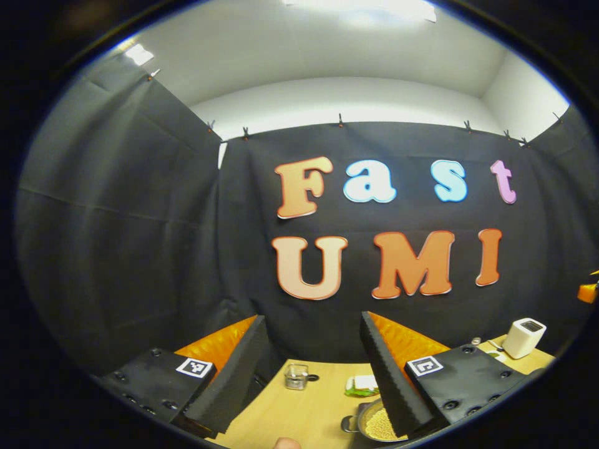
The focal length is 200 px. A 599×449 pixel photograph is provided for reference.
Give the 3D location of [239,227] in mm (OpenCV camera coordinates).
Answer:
(-276, 18, 894)

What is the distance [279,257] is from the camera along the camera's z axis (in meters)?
0.84

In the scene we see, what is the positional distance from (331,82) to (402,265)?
2077 mm

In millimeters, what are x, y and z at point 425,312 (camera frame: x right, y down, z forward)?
(554, 443, 674)

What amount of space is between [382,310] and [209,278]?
0.76 metres

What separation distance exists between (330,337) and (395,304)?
33.2 cm

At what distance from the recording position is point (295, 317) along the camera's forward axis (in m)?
0.80

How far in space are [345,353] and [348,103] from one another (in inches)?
82.46

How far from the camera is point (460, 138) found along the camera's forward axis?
2.284ft

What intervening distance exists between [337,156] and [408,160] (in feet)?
1.08

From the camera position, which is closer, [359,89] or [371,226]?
[371,226]

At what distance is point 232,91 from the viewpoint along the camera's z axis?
192.6 centimetres

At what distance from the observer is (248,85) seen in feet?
6.06

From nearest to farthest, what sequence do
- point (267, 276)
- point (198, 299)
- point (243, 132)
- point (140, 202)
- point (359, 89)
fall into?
point (140, 202), point (198, 299), point (267, 276), point (243, 132), point (359, 89)

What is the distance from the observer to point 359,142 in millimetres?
838

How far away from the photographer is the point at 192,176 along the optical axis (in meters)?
0.72

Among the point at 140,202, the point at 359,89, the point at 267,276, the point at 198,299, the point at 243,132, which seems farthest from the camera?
the point at 359,89

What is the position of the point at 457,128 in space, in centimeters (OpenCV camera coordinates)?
(84.5, -59.8, 70.4)

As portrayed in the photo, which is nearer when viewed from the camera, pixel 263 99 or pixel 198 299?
pixel 198 299

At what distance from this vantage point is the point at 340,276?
30.21 inches

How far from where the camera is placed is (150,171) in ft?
1.60

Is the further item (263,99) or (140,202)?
(263,99)

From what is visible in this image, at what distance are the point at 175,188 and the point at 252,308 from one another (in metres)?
0.69
